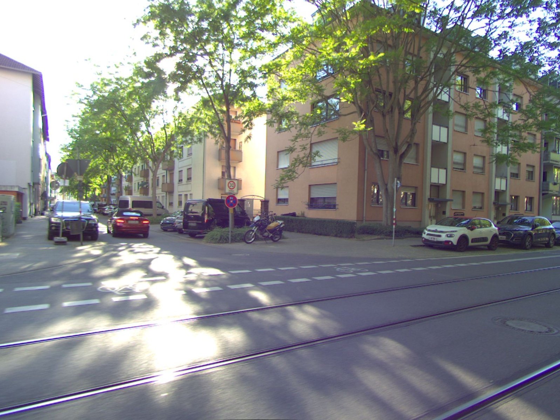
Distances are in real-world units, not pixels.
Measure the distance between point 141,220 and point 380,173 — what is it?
1300 centimetres

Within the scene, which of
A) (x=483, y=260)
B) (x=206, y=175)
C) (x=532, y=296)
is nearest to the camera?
(x=532, y=296)

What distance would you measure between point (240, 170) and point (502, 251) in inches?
1033

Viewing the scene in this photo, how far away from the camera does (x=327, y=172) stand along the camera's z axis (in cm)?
2348

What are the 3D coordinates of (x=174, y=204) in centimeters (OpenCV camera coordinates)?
(-1324, -62, 4245)

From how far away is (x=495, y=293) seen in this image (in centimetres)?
671

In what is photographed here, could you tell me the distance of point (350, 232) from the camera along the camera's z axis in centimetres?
1810

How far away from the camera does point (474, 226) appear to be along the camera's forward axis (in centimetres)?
1605

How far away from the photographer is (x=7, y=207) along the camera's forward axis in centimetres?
1336

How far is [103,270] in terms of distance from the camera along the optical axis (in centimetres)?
778

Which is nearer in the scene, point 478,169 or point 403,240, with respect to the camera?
point 403,240

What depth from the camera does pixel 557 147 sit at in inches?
1499

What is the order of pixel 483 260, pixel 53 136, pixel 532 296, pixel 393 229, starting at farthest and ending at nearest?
pixel 53 136
pixel 393 229
pixel 483 260
pixel 532 296

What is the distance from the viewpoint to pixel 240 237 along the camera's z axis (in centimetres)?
1657

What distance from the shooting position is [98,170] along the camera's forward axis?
146 ft

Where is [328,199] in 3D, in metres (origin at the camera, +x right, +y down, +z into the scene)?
(3.28, -0.70, 23.68)

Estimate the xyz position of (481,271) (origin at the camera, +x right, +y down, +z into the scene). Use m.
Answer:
(5.12, 1.52, 9.10)

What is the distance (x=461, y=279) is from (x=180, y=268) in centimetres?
654

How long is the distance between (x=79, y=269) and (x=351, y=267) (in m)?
6.69

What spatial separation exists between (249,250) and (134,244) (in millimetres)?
4733

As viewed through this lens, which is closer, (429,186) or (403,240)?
(403,240)

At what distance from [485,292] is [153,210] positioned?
28719 mm

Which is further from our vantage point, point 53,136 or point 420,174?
point 53,136
